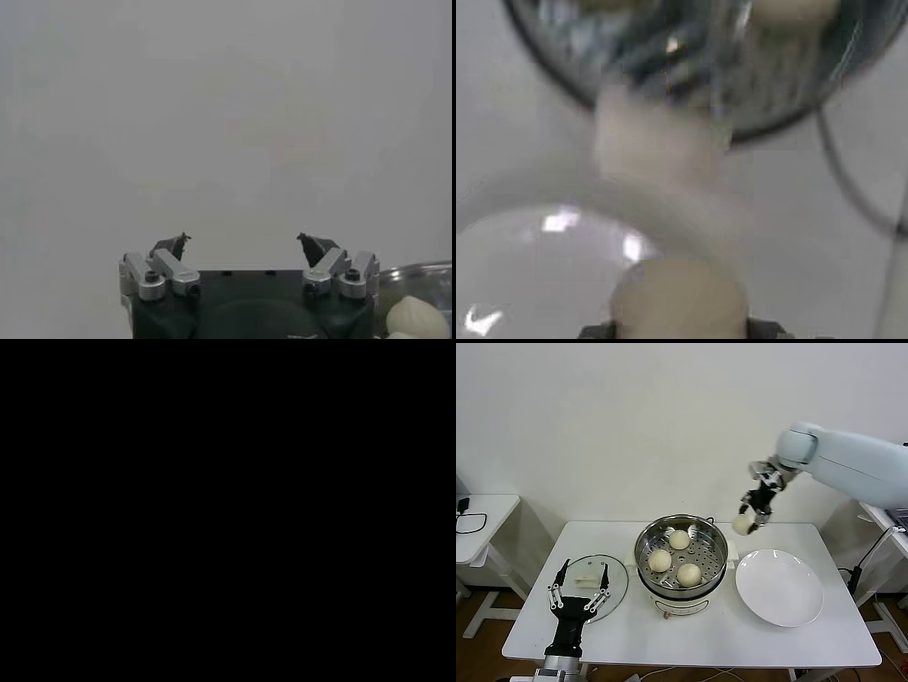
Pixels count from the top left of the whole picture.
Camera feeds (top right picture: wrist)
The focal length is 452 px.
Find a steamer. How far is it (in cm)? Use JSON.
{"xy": [708, 44], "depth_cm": 34.4}
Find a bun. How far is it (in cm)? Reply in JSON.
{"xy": [679, 313], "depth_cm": 21.7}
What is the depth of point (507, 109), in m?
0.46
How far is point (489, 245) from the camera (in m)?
0.43
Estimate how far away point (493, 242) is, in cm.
43.2
